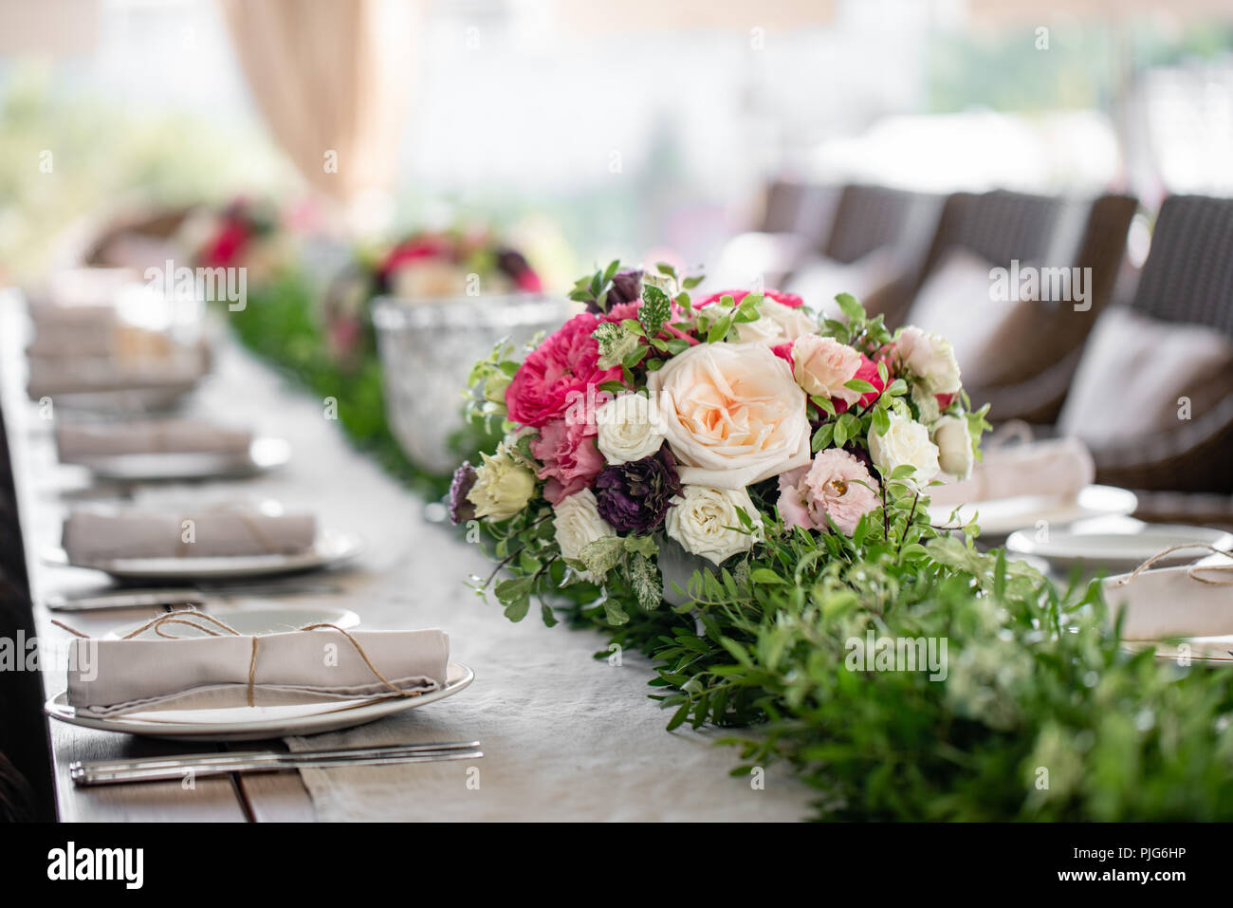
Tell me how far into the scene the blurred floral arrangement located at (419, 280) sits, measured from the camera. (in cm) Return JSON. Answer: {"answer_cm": 242.2}
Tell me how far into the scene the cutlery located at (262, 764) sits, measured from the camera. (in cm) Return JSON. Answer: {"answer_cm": 113.2}
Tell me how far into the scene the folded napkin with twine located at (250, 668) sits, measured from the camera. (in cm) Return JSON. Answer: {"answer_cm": 118.8}
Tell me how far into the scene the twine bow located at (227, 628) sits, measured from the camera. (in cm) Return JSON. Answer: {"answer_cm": 125.7}
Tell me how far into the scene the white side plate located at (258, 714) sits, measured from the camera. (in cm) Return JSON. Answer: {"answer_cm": 116.9}
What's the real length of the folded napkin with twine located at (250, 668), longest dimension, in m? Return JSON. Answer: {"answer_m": 0.219}
